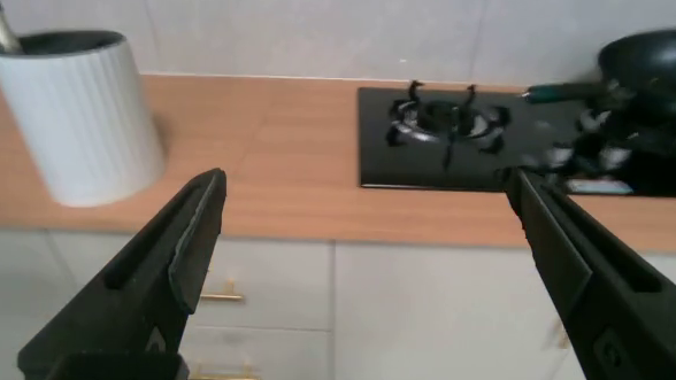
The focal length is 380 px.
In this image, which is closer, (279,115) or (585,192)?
(585,192)

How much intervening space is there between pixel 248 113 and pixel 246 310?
39.7cm

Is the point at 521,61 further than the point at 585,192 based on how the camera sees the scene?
Yes

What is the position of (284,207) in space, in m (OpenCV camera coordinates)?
(-0.074, 0.024, 0.519)

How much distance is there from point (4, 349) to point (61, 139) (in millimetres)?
573

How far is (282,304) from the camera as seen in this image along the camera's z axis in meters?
0.587

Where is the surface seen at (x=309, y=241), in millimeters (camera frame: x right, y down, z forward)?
(-37, 68, 494)

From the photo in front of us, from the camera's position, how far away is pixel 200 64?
97.2 centimetres

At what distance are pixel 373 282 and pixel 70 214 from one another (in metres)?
0.423

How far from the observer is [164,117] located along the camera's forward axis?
29.78 inches

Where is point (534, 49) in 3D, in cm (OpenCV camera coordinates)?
(48.1, -34.5, 90.9)

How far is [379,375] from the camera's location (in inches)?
28.22

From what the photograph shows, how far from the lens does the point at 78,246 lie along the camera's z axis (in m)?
0.521

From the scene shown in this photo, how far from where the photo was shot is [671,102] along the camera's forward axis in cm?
63.4

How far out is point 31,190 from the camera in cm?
54.5

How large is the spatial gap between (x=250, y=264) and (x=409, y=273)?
22.6 cm

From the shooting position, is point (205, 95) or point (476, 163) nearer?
point (476, 163)

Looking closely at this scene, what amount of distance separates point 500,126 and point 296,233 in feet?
1.507

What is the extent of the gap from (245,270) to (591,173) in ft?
1.836

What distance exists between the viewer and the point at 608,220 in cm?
50.9

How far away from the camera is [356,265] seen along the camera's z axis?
1.713ft
